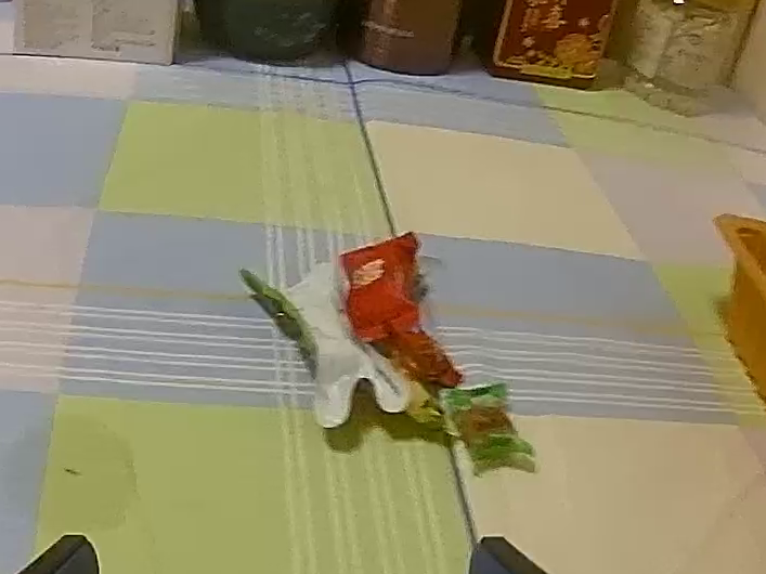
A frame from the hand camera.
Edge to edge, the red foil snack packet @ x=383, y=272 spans 38 millimetres.
